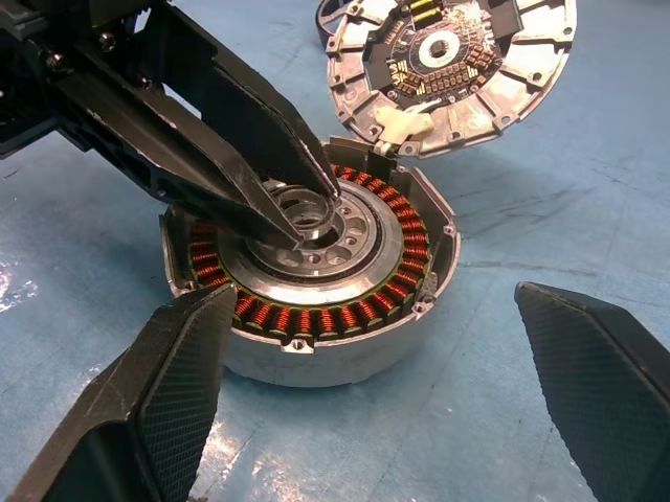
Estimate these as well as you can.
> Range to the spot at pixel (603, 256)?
The camera is 0.176 m from the spot at pixel (603, 256).
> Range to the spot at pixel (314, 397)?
The camera is 0.131 m from the spot at pixel (314, 397).
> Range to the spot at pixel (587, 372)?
The camera is 0.075 m from the spot at pixel (587, 372).
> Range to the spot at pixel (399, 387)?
The camera is 0.134 m from the spot at pixel (399, 387).
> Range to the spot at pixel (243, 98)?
The camera is 0.127 m from the spot at pixel (243, 98).
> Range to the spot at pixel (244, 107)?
The camera is 0.128 m from the spot at pixel (244, 107).
